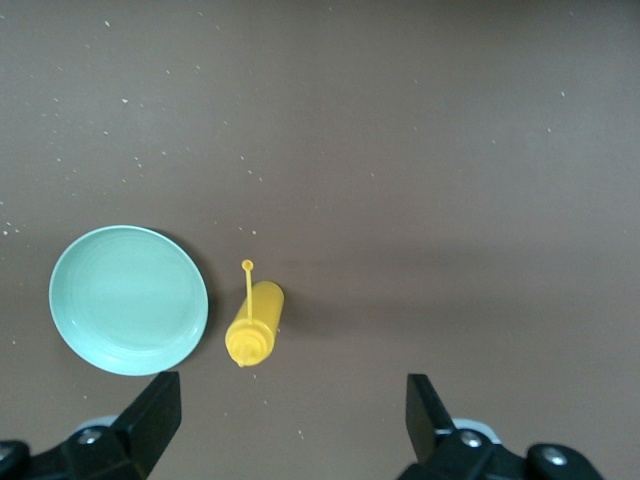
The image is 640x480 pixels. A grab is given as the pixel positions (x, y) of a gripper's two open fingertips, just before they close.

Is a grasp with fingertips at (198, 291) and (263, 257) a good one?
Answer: No

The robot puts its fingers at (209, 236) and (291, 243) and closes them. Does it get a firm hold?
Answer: No

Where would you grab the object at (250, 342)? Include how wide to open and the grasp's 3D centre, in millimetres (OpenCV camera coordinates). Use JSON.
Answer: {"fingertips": [[205, 338], [290, 338]], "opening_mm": 82, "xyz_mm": [-72, 94, 376]}

